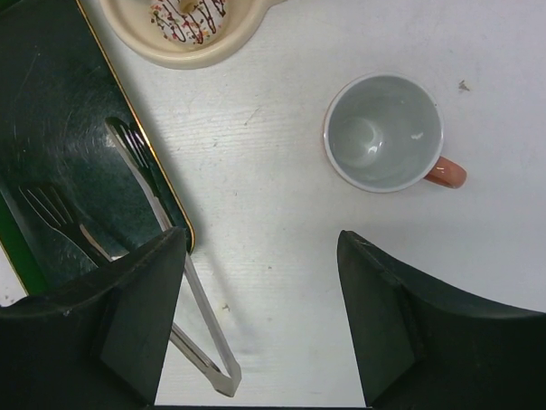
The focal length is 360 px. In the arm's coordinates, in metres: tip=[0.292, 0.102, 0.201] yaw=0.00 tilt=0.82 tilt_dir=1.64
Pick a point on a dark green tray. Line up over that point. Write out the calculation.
Dark green tray: at (51, 88)
Spot straight below the gripper: (278, 200)
Error right in the picture ≈ -0.228 m
Error up in the picture ≈ 0.111 m
Picture right, in the arm's axes = (cos(yaw), sin(yaw)) = (cos(0.00), sin(0.00)) = (1.000, 0.000)
Picture up, in the arm's axes = (-sin(yaw), cos(yaw)) = (0.000, 1.000)
Move = error right · picture right + error up · picture up = -0.228 · (1.000, 0.000) + 0.111 · (0.000, 1.000) = (-0.228, 0.111) m
New position = tip + move = (0.292, 0.102) + (-0.228, 0.111) = (0.064, 0.213) m
Length of the move = √((-0.228)² + 0.111²) = 0.254 m
Lined up before the move (within 0.02 m)? 0.254 ≥ 0.02, so no
